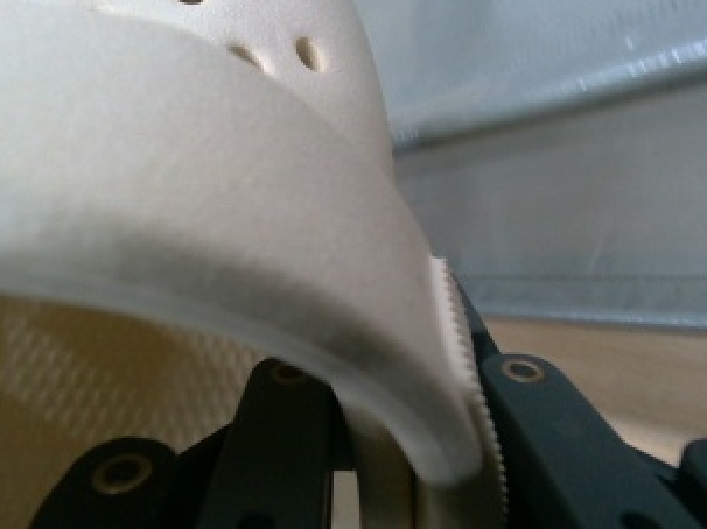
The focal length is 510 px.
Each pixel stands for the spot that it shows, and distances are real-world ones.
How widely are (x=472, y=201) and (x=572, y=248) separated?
9.9 cm

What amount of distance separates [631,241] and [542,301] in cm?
6.3

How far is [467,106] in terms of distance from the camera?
17.78 inches

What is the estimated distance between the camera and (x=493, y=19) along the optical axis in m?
0.428

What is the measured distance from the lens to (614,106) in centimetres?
34.3

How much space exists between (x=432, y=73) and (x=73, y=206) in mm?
488

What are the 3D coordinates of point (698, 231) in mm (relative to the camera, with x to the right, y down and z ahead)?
(184, -18, 278)

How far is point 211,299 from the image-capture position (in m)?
0.048

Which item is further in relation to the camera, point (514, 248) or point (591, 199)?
point (514, 248)

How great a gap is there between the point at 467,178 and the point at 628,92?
0.127 metres

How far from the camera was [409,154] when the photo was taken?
0.490m

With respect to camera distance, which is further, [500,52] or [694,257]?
[500,52]

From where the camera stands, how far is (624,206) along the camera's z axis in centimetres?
31.4

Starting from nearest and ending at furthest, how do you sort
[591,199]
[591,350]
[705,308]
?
[705,308], [591,350], [591,199]

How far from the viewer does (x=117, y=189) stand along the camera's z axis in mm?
44

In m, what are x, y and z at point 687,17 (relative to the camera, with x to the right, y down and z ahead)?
(0.208, -0.155, 0.324)

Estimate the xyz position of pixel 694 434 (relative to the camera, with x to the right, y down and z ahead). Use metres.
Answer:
(0.163, 0.082, 0.250)

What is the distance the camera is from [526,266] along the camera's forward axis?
35.1 cm

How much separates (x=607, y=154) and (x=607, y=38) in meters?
0.096

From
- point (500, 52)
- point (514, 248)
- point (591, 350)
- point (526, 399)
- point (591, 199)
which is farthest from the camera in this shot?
point (500, 52)

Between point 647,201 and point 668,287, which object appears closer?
point 668,287

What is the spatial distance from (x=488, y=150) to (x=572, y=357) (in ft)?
0.605

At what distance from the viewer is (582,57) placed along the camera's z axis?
0.376 metres
